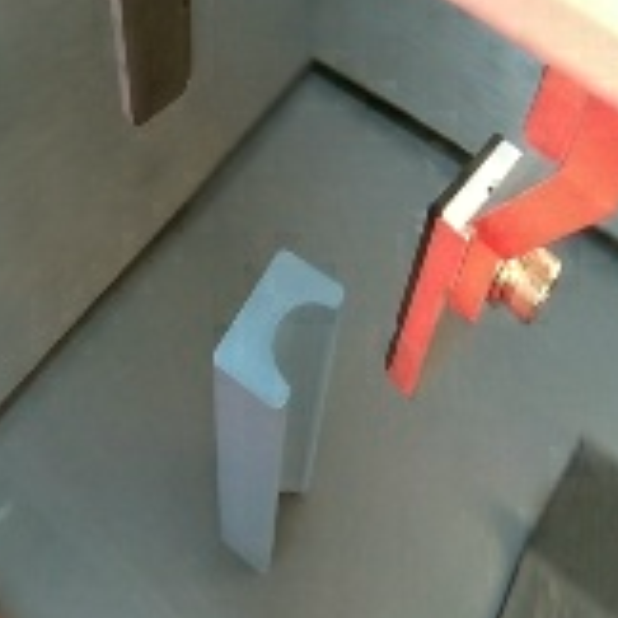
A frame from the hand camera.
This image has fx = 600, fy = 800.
Question: How far back from the lens is the point at 112,406?
Answer: 26.7 cm

Question: whether the point at 589,284 is farther from the viewer than the point at 5,597
Answer: yes

Question: I need the actual distance from the point at 352,387 to the point at 112,406, not the on-screen one.
Answer: 11.2 cm

